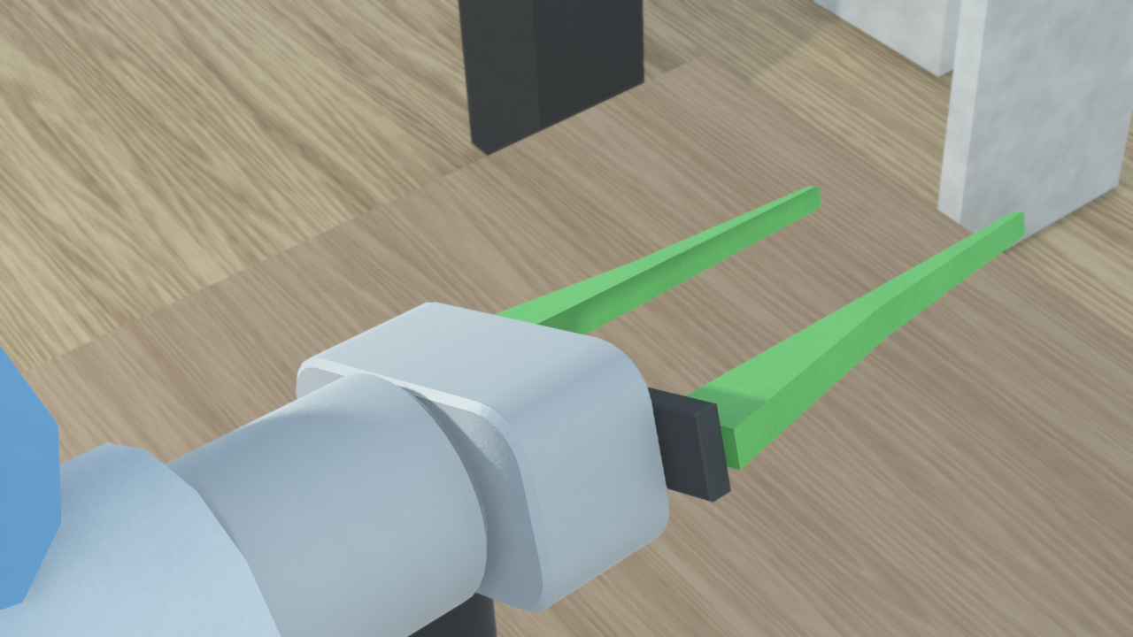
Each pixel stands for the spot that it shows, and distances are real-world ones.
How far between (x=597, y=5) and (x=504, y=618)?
1435mm

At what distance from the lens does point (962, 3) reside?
1825 millimetres

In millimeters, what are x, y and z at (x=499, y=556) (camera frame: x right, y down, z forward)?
(-12, 44, 342)

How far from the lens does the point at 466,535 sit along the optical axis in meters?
0.333

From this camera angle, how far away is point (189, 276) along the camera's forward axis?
2.097 metres

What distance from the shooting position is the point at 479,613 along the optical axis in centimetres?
54.4

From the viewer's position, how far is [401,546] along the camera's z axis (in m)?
0.323

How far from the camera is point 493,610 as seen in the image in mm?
562

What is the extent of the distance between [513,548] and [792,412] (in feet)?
0.205

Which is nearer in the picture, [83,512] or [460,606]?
[83,512]

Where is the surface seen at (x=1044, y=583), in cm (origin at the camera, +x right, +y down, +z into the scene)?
(17.7, 9.8, 68.8)

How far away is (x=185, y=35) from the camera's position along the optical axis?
2.473m

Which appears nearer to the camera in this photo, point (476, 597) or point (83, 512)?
point (83, 512)

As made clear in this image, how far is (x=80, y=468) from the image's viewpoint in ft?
1.015

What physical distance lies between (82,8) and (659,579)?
2034 mm

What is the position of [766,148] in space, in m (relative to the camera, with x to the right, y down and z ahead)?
(0.097, -0.082, 0.897)

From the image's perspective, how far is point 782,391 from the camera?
1.166 ft

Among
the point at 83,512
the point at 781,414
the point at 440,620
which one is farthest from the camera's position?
the point at 440,620

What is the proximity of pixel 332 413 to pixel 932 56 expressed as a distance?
6.797ft

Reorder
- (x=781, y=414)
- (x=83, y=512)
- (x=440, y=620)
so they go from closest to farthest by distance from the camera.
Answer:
(x=83, y=512) < (x=781, y=414) < (x=440, y=620)

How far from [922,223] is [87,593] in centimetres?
61.8

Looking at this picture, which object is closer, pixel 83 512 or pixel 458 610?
pixel 83 512

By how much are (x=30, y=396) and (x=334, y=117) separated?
2.085 m
